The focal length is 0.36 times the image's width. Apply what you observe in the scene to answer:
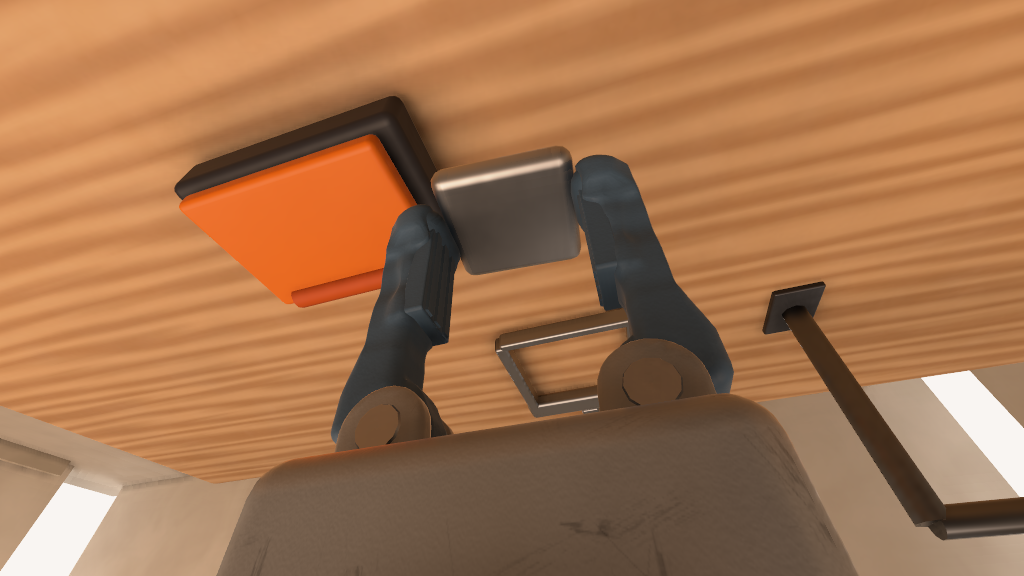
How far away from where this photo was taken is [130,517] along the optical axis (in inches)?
106.24

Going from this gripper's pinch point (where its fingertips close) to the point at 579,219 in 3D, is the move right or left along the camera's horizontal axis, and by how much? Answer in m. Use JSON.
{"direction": "right", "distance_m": 0.020}

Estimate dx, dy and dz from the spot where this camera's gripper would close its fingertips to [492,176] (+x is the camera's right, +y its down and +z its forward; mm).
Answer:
(-5, -8, -15)

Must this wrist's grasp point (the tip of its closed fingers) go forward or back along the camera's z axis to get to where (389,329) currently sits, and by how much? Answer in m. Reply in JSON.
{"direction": "back", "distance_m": 0.028}

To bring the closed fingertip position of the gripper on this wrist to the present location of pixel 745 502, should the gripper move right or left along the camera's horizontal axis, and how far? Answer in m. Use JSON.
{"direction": "right", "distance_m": 0.023}

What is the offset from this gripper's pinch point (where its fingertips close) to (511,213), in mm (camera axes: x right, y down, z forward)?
(0, 1, -6)

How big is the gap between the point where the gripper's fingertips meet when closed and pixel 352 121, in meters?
0.13

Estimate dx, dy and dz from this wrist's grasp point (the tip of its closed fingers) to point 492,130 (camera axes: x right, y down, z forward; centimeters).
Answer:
(-1.1, -6.9, 10.9)

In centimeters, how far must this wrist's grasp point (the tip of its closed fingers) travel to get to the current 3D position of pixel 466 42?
12.7

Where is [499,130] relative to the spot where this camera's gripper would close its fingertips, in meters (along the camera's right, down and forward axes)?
(-0.007, -0.069, 0.109)

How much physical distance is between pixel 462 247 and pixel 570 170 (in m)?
0.04

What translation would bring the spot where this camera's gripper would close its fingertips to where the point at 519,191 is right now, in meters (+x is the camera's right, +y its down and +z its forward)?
(0.002, -0.004, -0.011)

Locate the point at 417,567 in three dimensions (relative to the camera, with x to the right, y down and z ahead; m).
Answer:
(-0.010, 0.030, 0.043)

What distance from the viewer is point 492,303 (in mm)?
340

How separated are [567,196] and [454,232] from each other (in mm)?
35

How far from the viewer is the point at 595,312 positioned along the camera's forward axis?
1.157 feet

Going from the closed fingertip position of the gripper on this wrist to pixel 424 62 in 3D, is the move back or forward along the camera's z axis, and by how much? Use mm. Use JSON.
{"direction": "forward", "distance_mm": 82}

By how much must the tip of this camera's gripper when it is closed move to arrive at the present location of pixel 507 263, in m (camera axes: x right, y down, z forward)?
(-0.001, 0.014, 0.009)

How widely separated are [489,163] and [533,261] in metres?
0.04

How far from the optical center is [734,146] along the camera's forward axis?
240 mm
